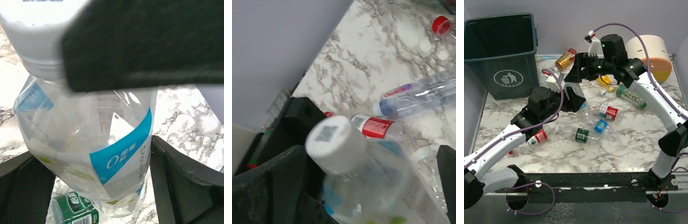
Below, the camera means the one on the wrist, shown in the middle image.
[request] Compute the depth of point x=390, y=15 in camera coordinates.
a. 55.6 centimeters
b. 26.9 centimeters
[reply] a.
[request] How far off is point x=381, y=189 from whoever took this picture?
a. 14.9 centimeters
b. 39.4 centimeters
c. 24.2 centimeters
d. 9.1 centimeters
[reply] a.
[request] what depth is the white cap located at x=336, y=145 at
a. 14.0 centimeters
b. 3.6 centimeters
c. 8.9 centimeters
d. 5.6 centimeters
[reply] a.
[request] Tell me how far it is between the white cap located at x=336, y=145 and point x=390, y=15.
a. 48.7 centimeters
b. 72.5 centimeters
c. 107.8 centimeters
d. 32.7 centimeters
[reply] a.
[request] Tell me the distance from the camera to point x=268, y=123.
a. 80.7 centimeters
b. 119.2 centimeters
c. 176.0 centimeters
[reply] a.
